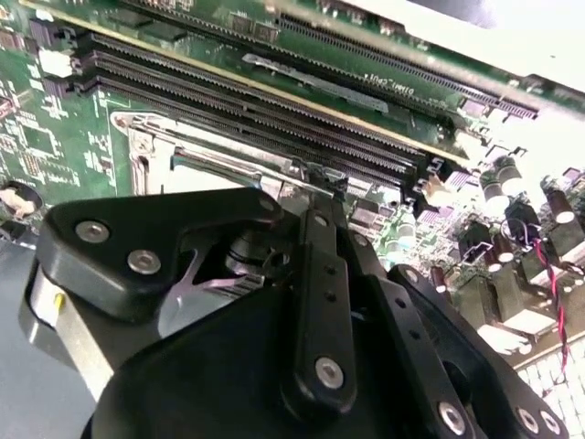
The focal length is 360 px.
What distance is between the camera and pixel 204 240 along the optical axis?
0.094 metres

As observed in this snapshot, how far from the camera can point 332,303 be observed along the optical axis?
3.11 inches

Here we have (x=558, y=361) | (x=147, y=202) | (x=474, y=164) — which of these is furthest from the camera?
(x=558, y=361)

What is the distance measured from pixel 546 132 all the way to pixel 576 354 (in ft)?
0.301

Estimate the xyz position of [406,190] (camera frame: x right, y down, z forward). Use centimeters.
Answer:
(4.6, -1.1, 14.5)

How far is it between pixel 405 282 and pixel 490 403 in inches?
1.57

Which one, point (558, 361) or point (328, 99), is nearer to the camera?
point (328, 99)

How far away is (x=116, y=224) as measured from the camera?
77 mm

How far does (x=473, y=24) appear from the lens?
0.159ft

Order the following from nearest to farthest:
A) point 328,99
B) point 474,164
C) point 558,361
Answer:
point 328,99, point 474,164, point 558,361

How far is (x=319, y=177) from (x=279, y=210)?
50mm

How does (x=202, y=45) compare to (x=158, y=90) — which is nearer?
(x=202, y=45)

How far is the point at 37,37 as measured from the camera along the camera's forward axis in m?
0.119

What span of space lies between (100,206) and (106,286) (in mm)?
21

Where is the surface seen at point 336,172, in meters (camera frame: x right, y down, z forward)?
(0.019, -0.019, 0.153)

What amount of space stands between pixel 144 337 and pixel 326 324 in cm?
3.6

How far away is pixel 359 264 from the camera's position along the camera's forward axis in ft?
0.354

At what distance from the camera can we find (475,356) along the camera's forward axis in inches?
3.61

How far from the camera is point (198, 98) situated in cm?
14.4

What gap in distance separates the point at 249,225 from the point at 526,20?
0.076m

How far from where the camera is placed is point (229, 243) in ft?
0.349

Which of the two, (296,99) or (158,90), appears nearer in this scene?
(296,99)

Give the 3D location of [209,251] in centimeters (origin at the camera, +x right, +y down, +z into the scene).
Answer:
(-2.4, 1.0, 10.8)
